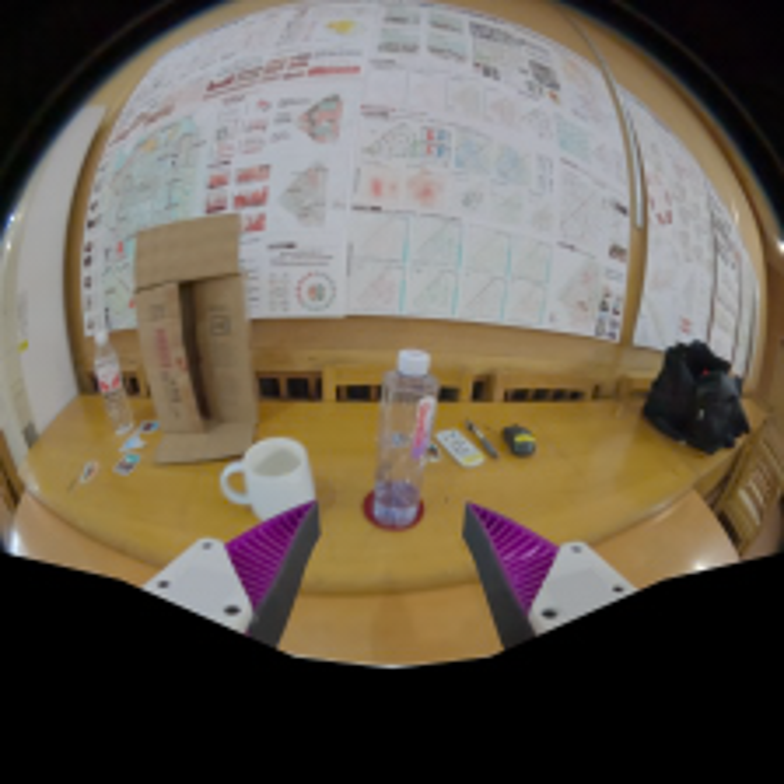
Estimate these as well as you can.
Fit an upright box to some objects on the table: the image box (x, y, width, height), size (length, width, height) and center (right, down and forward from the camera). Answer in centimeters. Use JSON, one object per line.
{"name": "white mug", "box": [220, 438, 95, 84], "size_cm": [12.0, 7.8, 9.6], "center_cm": [-16.4, 12.9, 36.5]}

